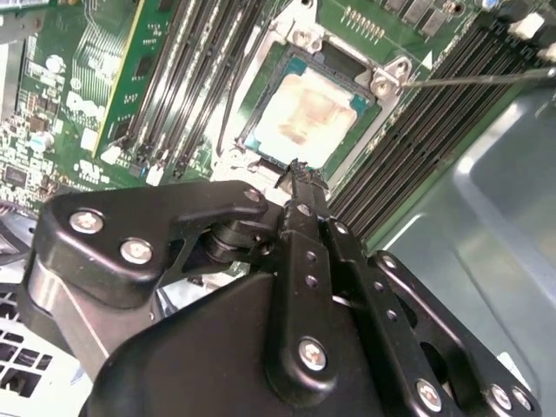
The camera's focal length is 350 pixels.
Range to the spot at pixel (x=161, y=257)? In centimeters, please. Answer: 7.2 centimetres
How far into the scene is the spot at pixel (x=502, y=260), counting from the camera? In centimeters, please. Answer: 15.2 centimetres
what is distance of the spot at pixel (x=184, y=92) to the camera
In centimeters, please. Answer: 17.3 centimetres
